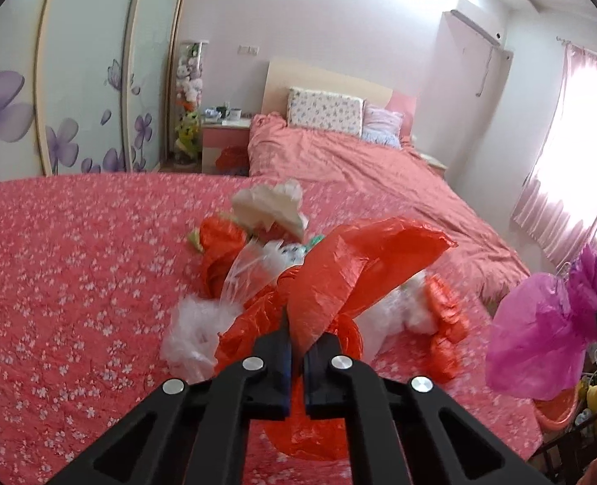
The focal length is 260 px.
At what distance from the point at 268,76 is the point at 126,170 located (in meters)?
1.41

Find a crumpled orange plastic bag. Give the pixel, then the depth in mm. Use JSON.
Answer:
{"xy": [361, 261], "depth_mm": 116}

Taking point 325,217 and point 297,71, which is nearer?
point 325,217

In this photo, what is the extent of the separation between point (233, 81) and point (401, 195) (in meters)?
1.79

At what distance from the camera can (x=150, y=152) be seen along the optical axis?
1814mm

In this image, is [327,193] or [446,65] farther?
[446,65]

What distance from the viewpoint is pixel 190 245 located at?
12.74 inches

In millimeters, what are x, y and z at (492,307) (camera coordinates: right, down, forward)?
(846, 275, 862)

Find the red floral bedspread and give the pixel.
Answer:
(69,290)

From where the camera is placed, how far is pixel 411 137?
2.41 m

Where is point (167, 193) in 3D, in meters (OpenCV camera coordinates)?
(-0.235, -0.089, 0.414)

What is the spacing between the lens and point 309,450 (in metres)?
0.09

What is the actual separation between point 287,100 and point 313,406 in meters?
2.39

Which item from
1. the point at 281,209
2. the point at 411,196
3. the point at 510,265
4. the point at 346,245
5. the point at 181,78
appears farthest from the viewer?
the point at 181,78

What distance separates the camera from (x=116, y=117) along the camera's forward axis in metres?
1.16

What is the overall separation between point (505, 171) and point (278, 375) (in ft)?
10.96

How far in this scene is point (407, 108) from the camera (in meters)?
2.25

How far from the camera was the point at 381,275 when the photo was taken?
0.13 m

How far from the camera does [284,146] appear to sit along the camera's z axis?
60.82 inches
